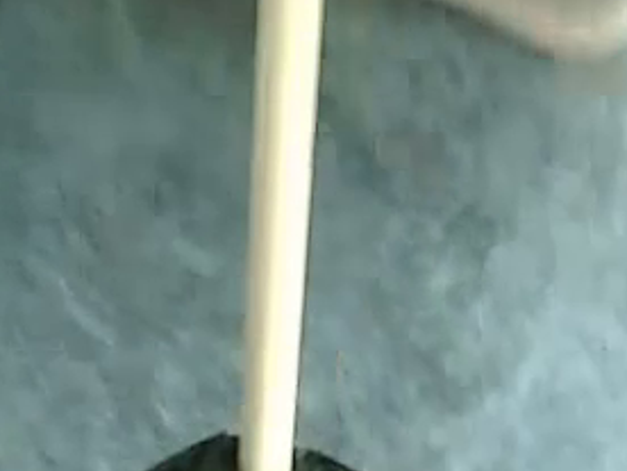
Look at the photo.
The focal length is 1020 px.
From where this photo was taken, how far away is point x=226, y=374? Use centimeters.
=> 20.5 centimeters
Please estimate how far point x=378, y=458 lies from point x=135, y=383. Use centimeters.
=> 5.1 centimeters
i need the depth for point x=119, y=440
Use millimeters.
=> 203 millimeters
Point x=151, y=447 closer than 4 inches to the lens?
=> No
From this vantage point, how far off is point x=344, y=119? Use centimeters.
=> 20.8 centimeters
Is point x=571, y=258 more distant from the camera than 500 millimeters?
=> No
